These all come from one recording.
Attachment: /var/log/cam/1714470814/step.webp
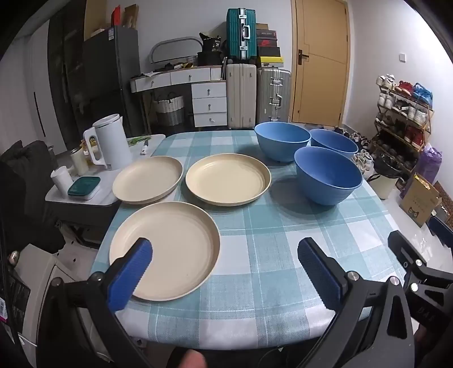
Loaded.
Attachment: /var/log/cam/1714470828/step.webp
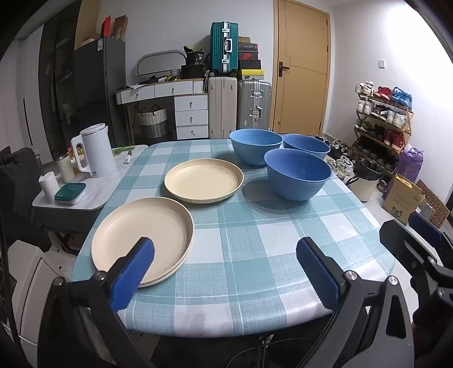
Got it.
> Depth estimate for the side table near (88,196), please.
21 inches
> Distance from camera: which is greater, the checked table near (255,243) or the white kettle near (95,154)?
the white kettle
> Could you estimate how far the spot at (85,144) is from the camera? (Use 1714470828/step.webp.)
22 inches
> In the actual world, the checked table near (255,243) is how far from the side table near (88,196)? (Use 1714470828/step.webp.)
25 inches
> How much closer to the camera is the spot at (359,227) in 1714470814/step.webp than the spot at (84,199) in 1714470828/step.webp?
9 inches
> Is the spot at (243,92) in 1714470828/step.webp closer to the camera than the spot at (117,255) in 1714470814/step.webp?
no
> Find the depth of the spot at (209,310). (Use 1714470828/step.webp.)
8 inches
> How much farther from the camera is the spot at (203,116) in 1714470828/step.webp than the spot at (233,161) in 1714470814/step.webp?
48 inches
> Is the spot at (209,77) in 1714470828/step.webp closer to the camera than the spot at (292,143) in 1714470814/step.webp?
no
